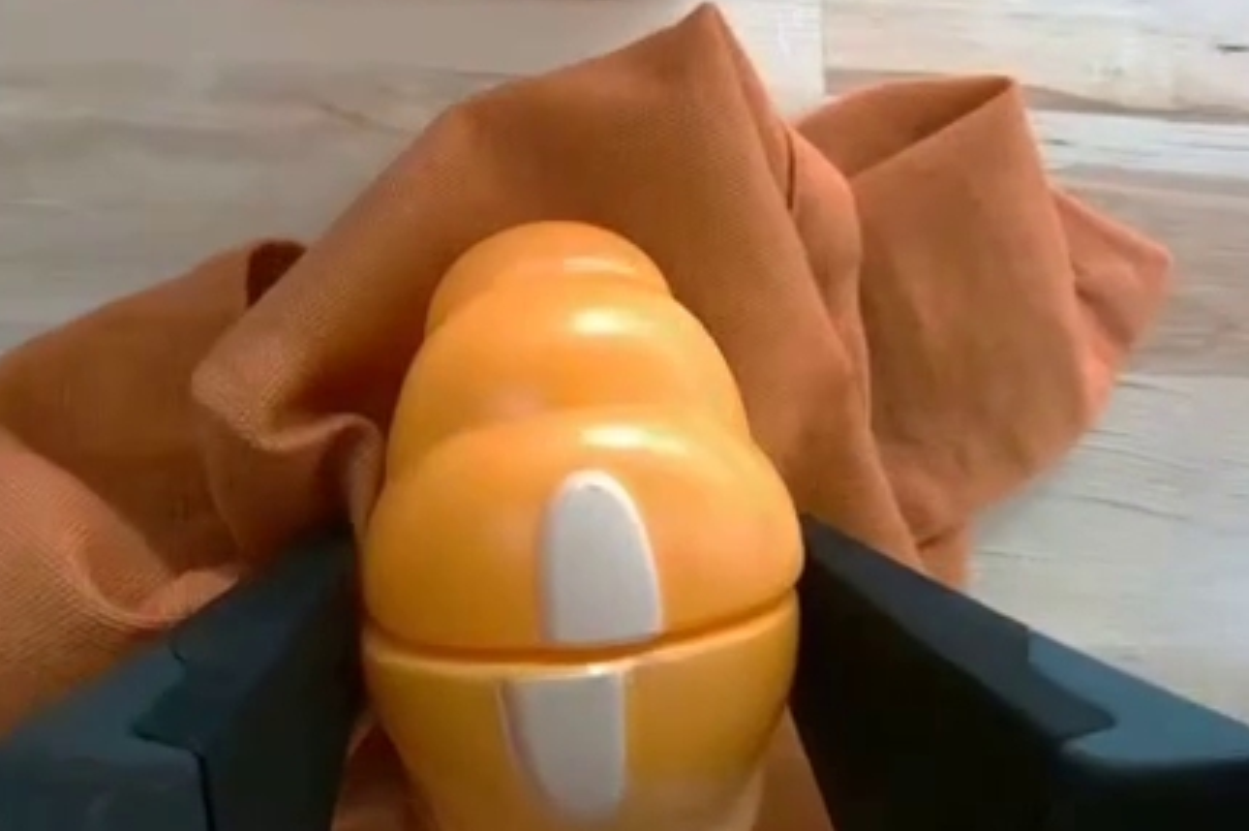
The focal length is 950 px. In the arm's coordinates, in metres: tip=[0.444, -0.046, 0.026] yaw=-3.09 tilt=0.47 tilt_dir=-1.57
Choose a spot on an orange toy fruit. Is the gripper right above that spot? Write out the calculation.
Orange toy fruit: pixel (579, 570)
Where the gripper would land: (582, 555)
Gap right in the picture: about -0.004 m
Gap up in the picture: about 0.001 m
Picture right, in the arm's axes = (cos(yaw), sin(yaw)) = (cos(-3.09), sin(-3.09)) = (-0.999, -0.052)
Picture up, in the arm's axes = (-sin(yaw), cos(yaw)) = (0.052, -0.999)
Move = gap right * picture right + gap up * picture up = -0.004 * (-0.999, -0.052) + 0.001 * (0.052, -0.999) = (0.004, -0.001) m
Goal = tip + move = (0.444, -0.046) + (0.004, -0.001) = (0.448, -0.047) m
Length of the move = sqrt(0.004^2 + (-0.001)^2) = 0.004 m
Lined up (within 0.02 m)? 0.004 < 0.02, so yes
